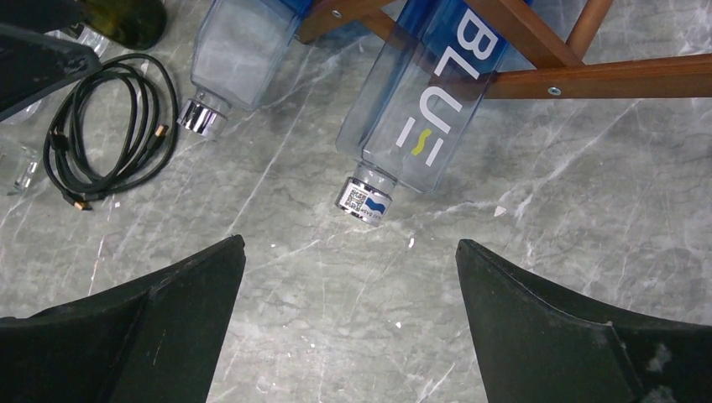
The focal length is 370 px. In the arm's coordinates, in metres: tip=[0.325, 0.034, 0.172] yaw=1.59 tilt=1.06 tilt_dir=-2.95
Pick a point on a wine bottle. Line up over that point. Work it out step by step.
Wine bottle: pixel (127, 20)
Going straight down, the gripper lands at: (414, 253)
Error right in the image ≈ -0.291 m
Error up in the image ≈ 0.245 m
Image right, in the arm's axes = (cos(yaw), sin(yaw)) = (cos(1.59), sin(1.59)) = (-0.019, 1.000)
Image up, in the arm's axes = (-sin(yaw), cos(yaw)) = (-1.000, -0.019)
Move = error right × image right + error up × image up = -0.291 × (-0.019, 1.000) + 0.245 × (-1.000, -0.019) = (-0.239, -0.296) m
New position = tip + move = (0.325, 0.034) + (-0.239, -0.296) = (0.086, -0.262) m
Distance to move = √((-0.239)² + (-0.296)²) = 0.380 m
Already lined up (within 0.02 m)? 0.380 ≥ 0.02, so no
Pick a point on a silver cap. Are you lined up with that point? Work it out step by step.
Silver cap: pixel (201, 119)
Going straight down, the gripper lands at: (414, 253)
Error right in the image ≈ -0.151 m
Error up in the image ≈ 0.103 m
Image right, in the arm's axes = (cos(yaw), sin(yaw)) = (cos(1.59), sin(1.59)) = (-0.019, 1.000)
Image up, in the arm's axes = (-sin(yaw), cos(yaw)) = (-1.000, -0.019)
Move = error right × image right + error up × image up = -0.151 × (-0.019, 1.000) + 0.103 × (-1.000, -0.019) = (-0.100, -0.153) m
New position = tip + move = (0.325, 0.034) + (-0.100, -0.153) = (0.225, -0.119) m
Distance to move = √((-0.100)² + (-0.153)²) = 0.183 m
Lined up (within 0.02 m)? 0.183 ≥ 0.02, so no
